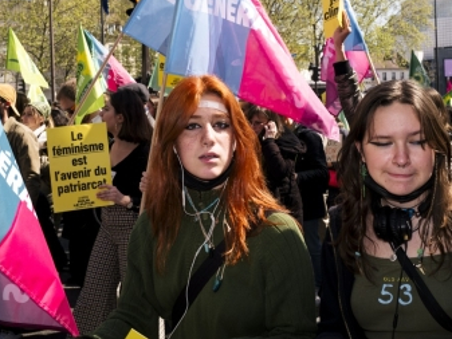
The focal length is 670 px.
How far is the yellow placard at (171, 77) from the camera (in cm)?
589.6
